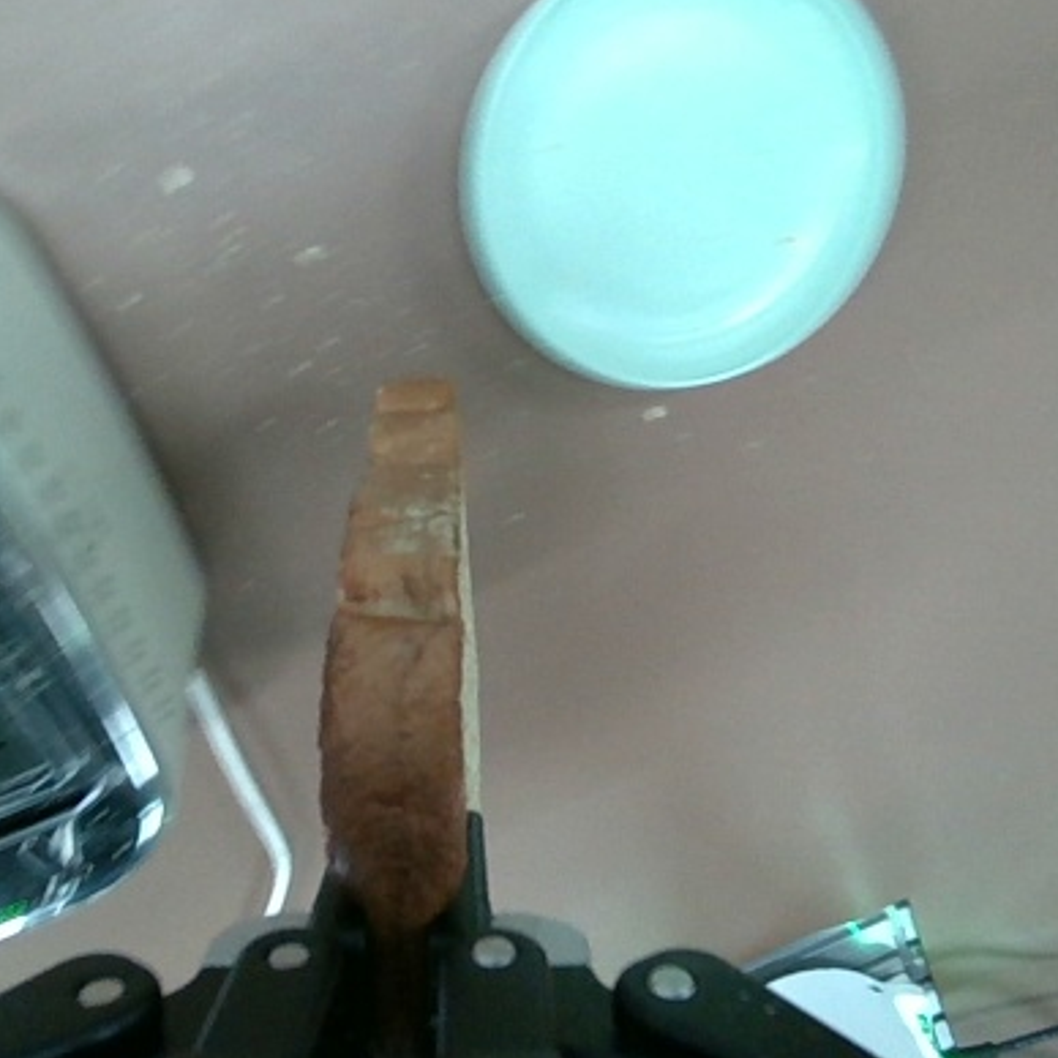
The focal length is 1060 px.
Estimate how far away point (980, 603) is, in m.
0.613
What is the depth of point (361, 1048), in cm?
12.5
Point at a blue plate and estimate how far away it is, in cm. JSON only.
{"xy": [683, 145], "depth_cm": 48.1}
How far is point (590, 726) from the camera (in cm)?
59.6
